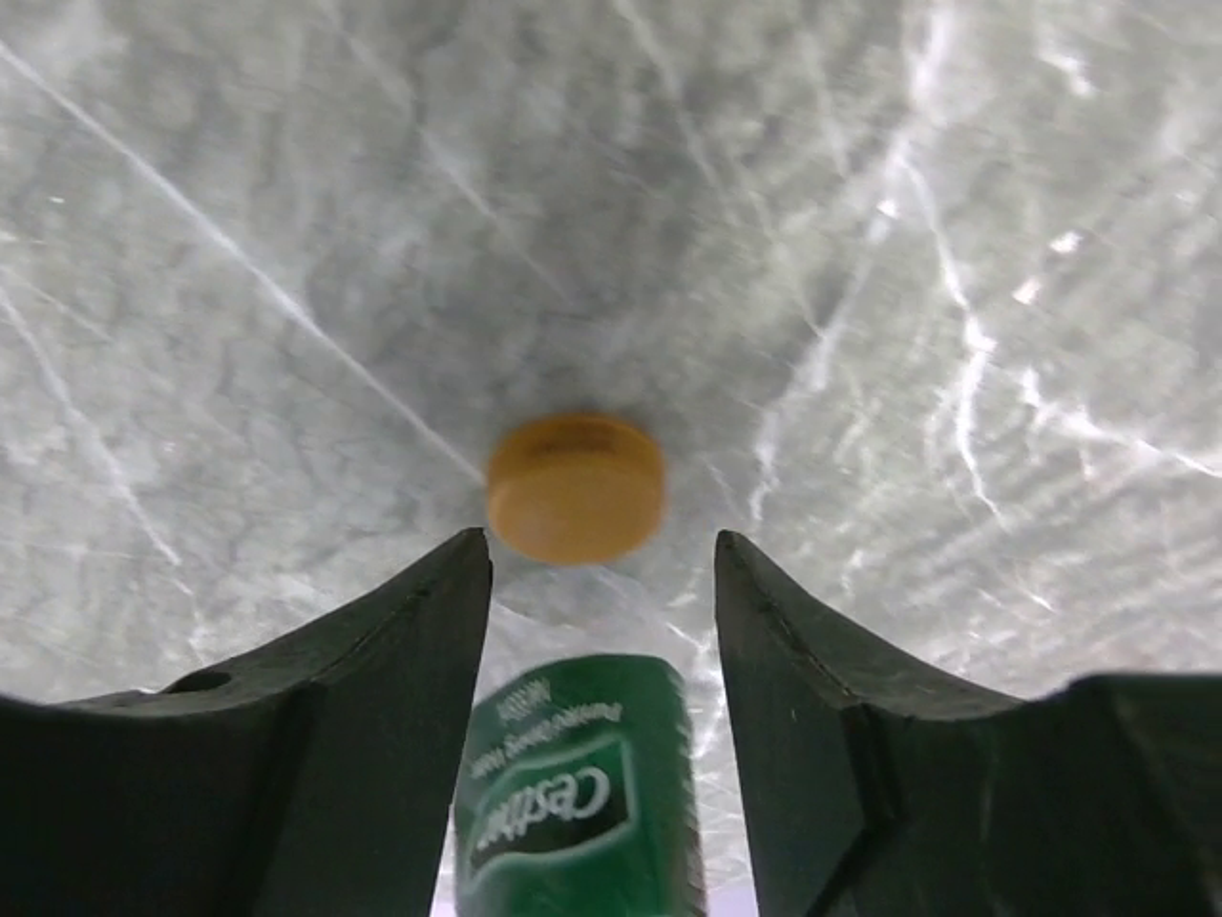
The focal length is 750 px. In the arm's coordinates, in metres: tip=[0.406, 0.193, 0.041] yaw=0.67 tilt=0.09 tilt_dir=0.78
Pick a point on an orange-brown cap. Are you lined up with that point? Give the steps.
Orange-brown cap: at (575, 478)
Going straight down, the gripper lands at: (594, 488)
Offset right in the image ≈ -0.004 m
Offset up in the image ≈ 0.003 m
Image right, in the arm's axes = (cos(yaw), sin(yaw)) = (cos(0.67), sin(0.67)) = (0.784, 0.621)
Image up, in the arm's axes = (-sin(yaw), cos(yaw)) = (-0.621, 0.784)
Move = offset right × image right + offset up × image up = -0.004 × (0.784, 0.621) + 0.003 × (-0.621, 0.784) = (-0.005, 0.000) m
New position = tip + move = (0.406, 0.193) + (-0.005, 0.000) = (0.401, 0.193) m
Length of the move = √((-0.005)² + 0.000²) = 0.005 m
Lined up (within 0.02 m)? 0.005 < 0.02, so yes
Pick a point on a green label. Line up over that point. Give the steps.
Green label: at (575, 807)
Going straight down, the gripper lands at: (594, 488)
Offset right in the image ≈ -0.009 m
Offset up in the image ≈ -0.034 m
Image right, in the arm's axes = (cos(yaw), sin(yaw)) = (cos(0.67), sin(0.67)) = (0.784, 0.621)
Image up, in the arm's axes = (-sin(yaw), cos(yaw)) = (-0.621, 0.784)
Move = offset right × image right + offset up × image up = -0.009 × (0.784, 0.621) + (-0.034) × (-0.621, 0.784) = (0.014, -0.032) m
New position = tip + move = (0.406, 0.193) + (0.014, -0.032) = (0.420, 0.161) m
Length of the move = √(0.014² + (-0.032)²) = 0.035 m
Lined up before the move (within 0.02 m)? 0.035 ≥ 0.02, so no
